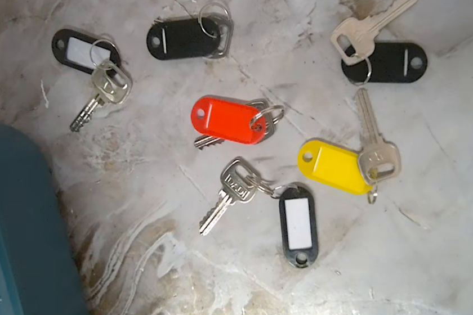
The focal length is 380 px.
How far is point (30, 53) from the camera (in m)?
0.258
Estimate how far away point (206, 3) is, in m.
0.237
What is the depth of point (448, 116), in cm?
22.1
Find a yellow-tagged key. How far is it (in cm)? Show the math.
Position in the image: (325, 161)
Opposite edges: (298, 153), (361, 175)
Span in pixels = √((361 - 298)² + (175 - 153)²) = 67 px
Real span ≈ 4.0 cm
Depth = focal length · real span / span in pixels = 380 · 4.0 / 67 = 22.7 cm
